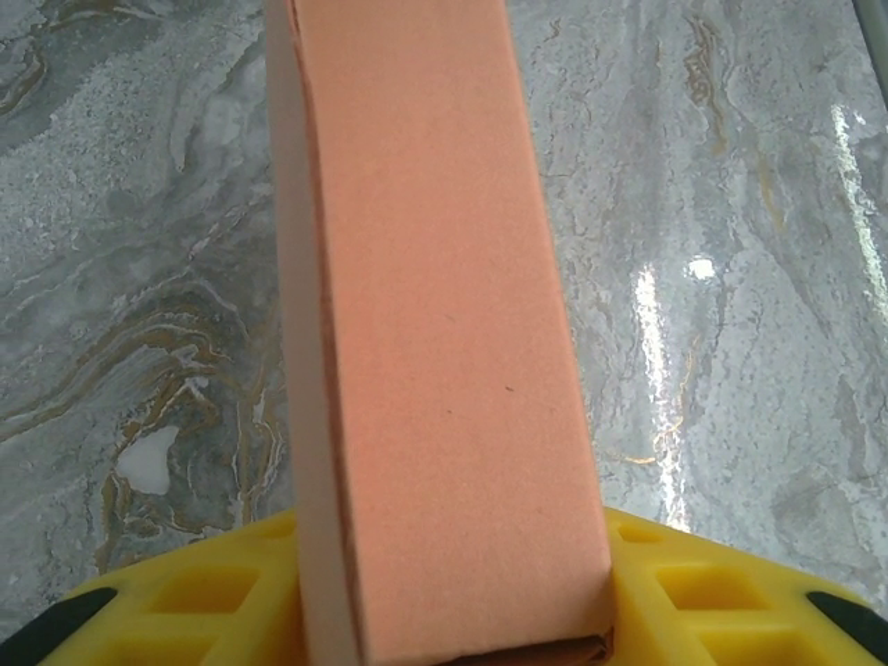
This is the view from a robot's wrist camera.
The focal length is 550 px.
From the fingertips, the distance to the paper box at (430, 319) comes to 0.045 m.
